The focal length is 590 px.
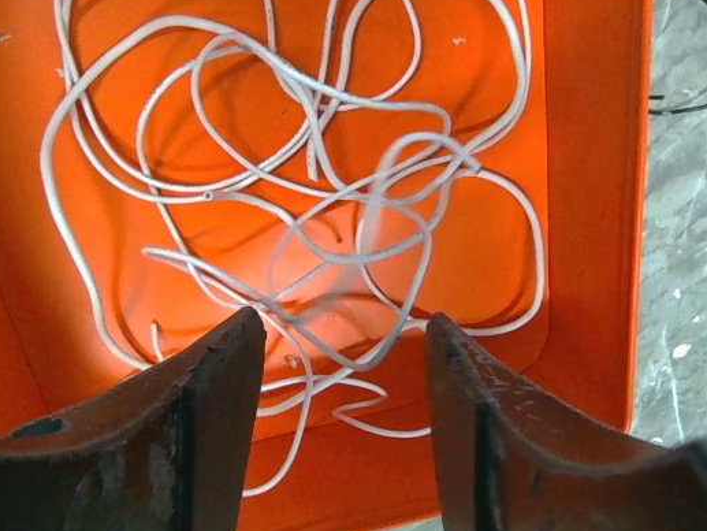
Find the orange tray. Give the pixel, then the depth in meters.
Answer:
(598, 121), 0.162 meters

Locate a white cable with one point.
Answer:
[309, 148]

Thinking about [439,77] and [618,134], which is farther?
[439,77]

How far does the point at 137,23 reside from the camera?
16.3 cm

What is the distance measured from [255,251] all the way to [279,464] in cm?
7.7

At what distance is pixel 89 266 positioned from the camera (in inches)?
7.38

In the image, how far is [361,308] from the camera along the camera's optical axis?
21.1 cm

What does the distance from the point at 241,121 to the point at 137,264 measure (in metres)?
0.057

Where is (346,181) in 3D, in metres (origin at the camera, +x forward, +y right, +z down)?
(0.192, -0.002, -0.027)

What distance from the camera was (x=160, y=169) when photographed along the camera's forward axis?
18.0cm

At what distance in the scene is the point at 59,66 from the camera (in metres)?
0.165

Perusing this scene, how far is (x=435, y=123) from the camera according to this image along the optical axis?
7.44 inches

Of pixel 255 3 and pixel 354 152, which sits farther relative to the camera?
pixel 354 152

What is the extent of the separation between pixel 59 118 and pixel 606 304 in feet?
0.552

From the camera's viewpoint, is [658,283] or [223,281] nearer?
[223,281]

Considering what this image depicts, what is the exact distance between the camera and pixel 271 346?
0.690ft

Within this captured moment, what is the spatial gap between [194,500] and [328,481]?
0.113 metres

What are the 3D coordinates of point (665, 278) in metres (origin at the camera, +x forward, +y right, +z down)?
(0.233, 0.125, 0.005)

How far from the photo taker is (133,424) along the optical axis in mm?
76
